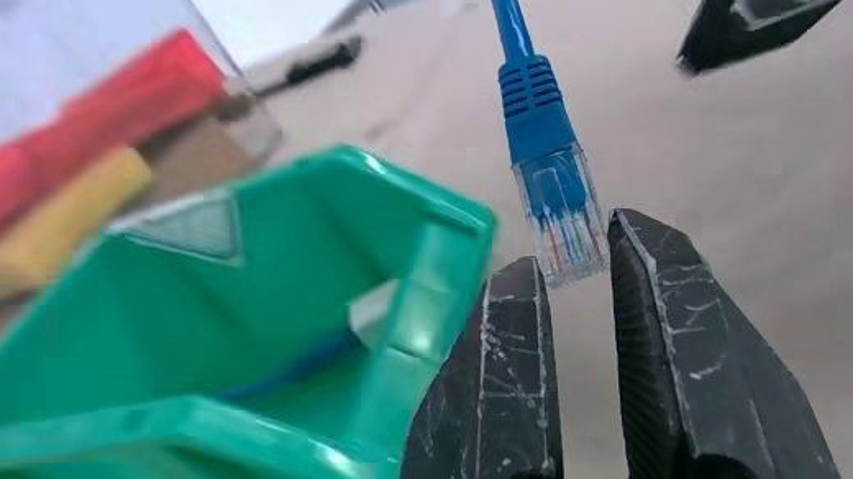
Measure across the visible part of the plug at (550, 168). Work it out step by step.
True span ≈ 1.2 cm
Edges: (516, 179), (584, 159)
Span in the image = √((584 − 516)² + (179 − 159)²) = 71 px
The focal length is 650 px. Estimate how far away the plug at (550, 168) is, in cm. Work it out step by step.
Distance = focal length × true span ÷ span in the image = 650 × 1.2 ÷ 71 = 11.0 cm
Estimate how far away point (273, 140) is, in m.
0.502
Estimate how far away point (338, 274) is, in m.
0.258
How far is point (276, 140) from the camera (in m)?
0.506
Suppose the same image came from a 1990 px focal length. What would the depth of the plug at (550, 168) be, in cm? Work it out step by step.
Distance = focal length × true span ÷ span in the image = 1990 × 1.2 ÷ 71 = 33.6 cm
